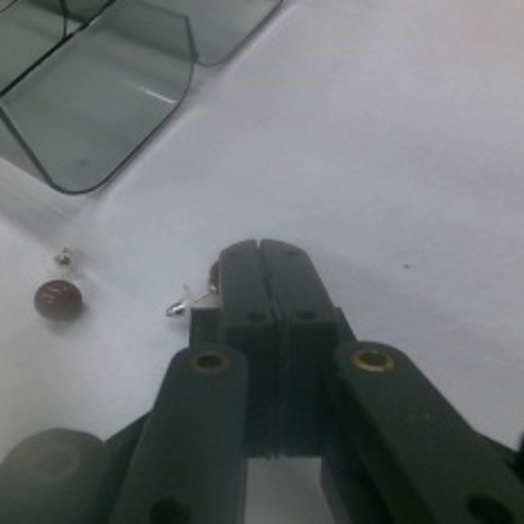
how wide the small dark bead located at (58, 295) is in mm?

11 mm

